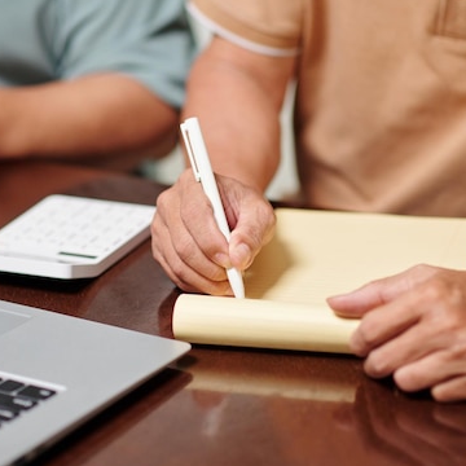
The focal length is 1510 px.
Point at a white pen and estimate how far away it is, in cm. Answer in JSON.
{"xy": [209, 188], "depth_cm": 104.2}
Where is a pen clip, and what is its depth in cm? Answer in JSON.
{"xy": [190, 149], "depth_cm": 105.2}
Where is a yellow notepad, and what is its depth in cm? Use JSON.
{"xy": [320, 276], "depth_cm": 104.9}
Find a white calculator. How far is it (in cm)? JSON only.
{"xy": [62, 240], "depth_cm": 113.3}
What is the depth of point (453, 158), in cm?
130.6
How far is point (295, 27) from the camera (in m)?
1.332
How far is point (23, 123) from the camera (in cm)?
139.9
